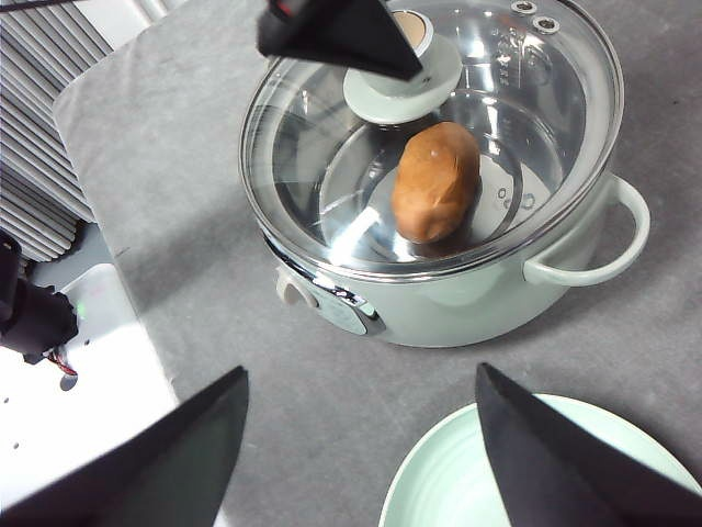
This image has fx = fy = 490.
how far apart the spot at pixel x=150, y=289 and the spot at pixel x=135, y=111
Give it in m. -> 0.263 m
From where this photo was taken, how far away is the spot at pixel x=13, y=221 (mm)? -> 1471 mm
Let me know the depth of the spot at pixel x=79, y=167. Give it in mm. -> 606 mm
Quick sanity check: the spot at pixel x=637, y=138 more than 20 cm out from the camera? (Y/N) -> Y
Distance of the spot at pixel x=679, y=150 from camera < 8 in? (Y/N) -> N
